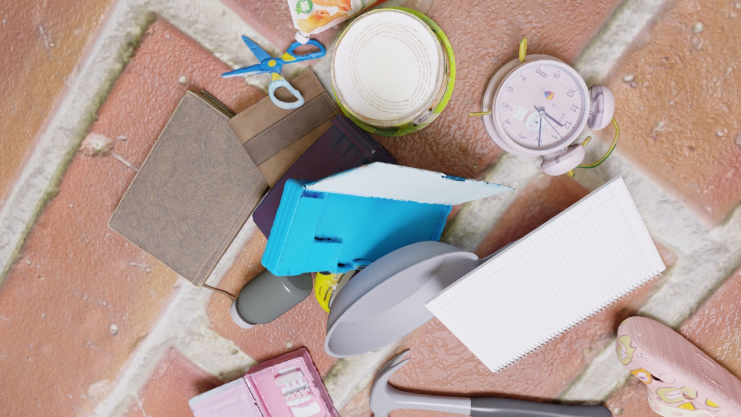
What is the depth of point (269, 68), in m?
0.613
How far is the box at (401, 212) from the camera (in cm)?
55.2
